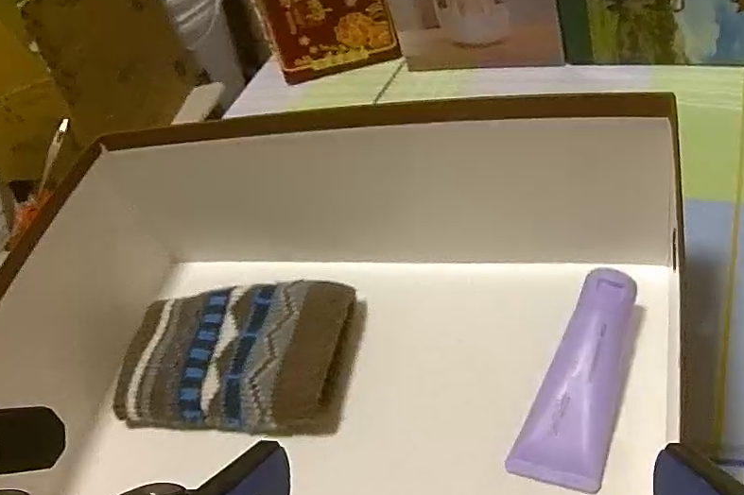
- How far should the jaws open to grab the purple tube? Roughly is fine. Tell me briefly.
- 4 centimeters or so.
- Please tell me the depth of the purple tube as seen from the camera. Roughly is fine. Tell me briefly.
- Roughly 32 centimeters from the viewpoint.
